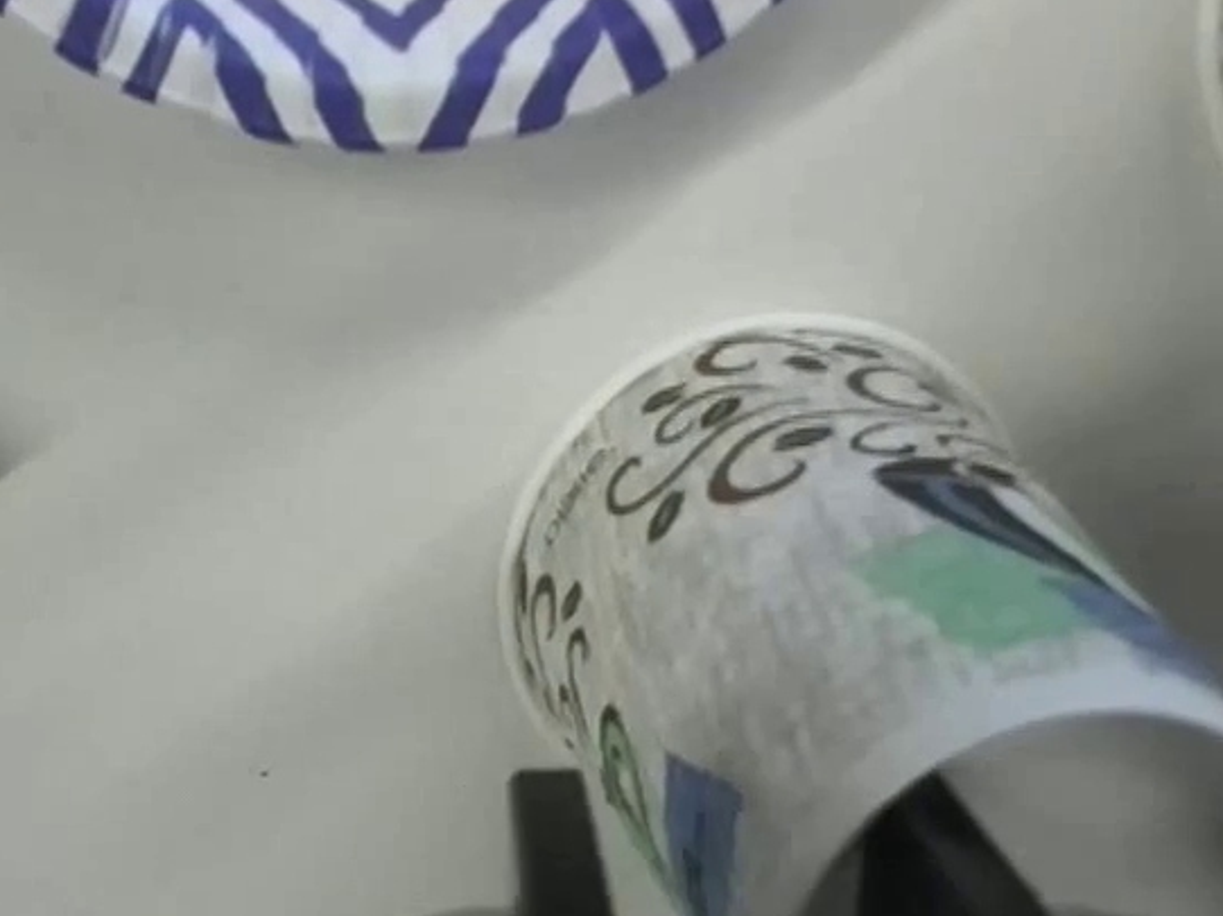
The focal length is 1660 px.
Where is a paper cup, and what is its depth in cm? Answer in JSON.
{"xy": [817, 611], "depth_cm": 18.9}
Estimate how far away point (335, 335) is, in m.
0.25
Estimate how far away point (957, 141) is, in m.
0.25
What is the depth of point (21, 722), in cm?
27.2
